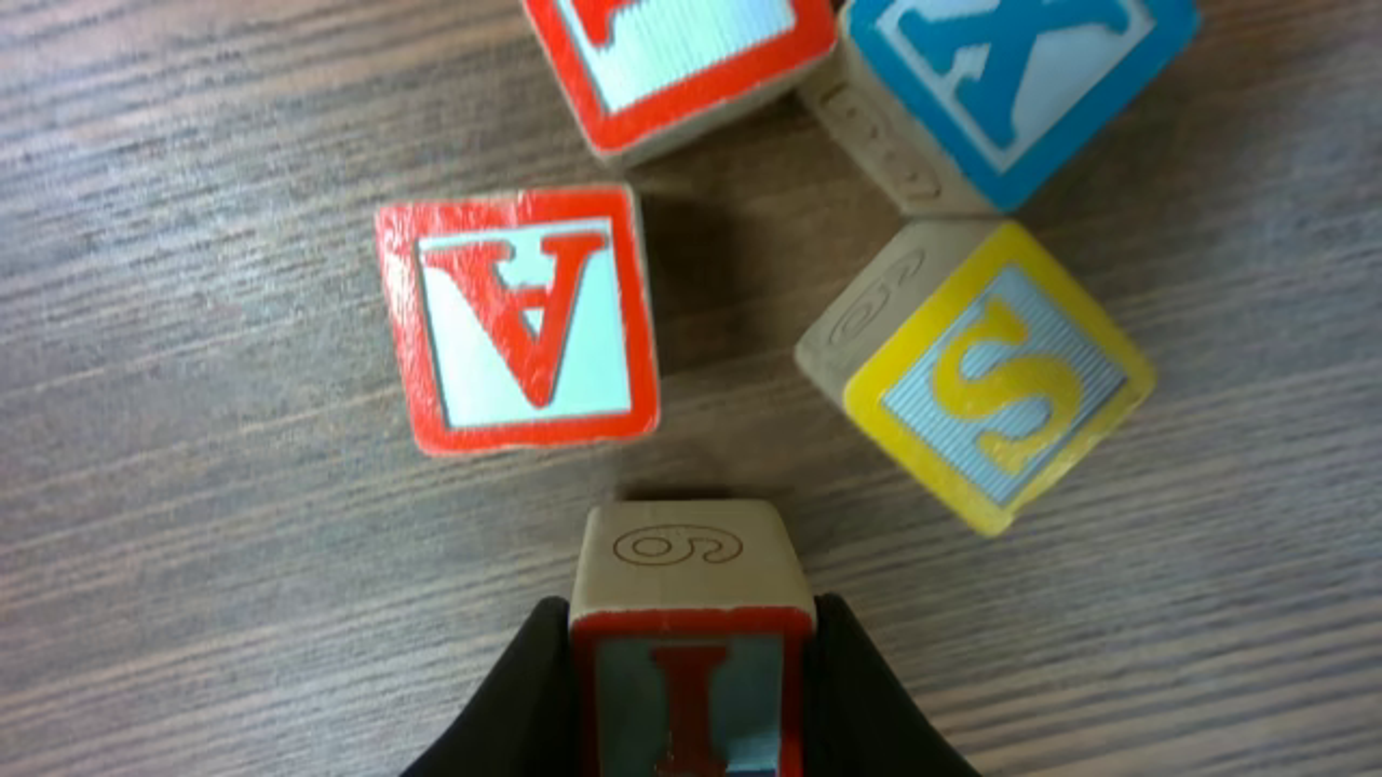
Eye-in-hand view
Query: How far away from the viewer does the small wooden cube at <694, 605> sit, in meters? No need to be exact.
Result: 0.08 meters.
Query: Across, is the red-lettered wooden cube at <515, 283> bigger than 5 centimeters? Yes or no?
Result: No.
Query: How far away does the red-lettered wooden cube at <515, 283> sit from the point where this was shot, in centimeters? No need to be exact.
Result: 8 centimeters.
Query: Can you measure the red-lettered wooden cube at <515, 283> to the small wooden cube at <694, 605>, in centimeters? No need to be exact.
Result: 4 centimeters.
